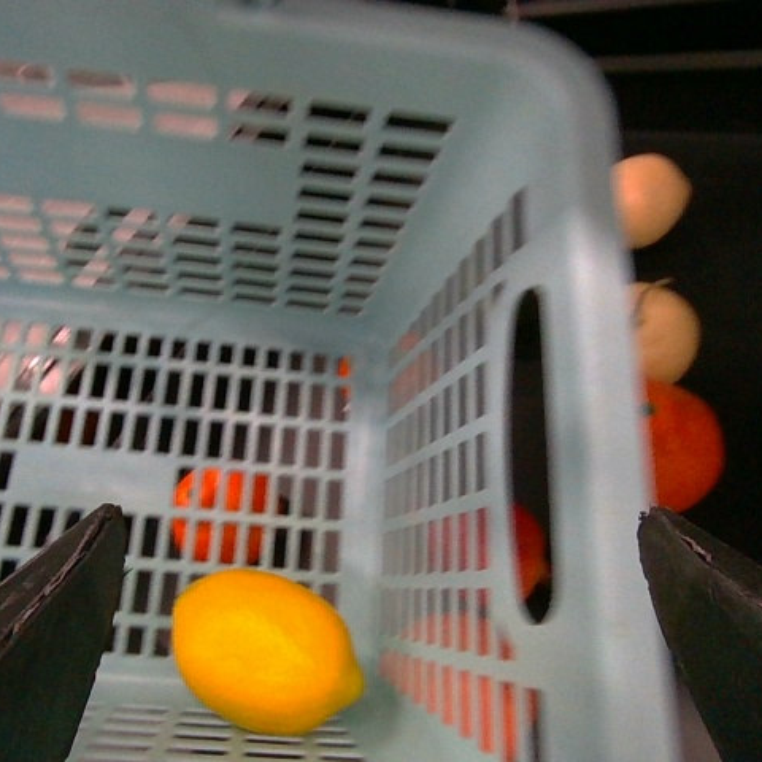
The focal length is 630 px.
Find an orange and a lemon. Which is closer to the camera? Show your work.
Orange: pixel (683, 427), depth ≈ 40.1 cm
Lemon: pixel (264, 650), depth ≈ 26.2 cm
Comparison: 26.2 < 40.1
Closer: lemon
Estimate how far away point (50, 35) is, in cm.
20.5
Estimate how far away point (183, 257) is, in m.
0.317
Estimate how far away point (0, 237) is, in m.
0.304
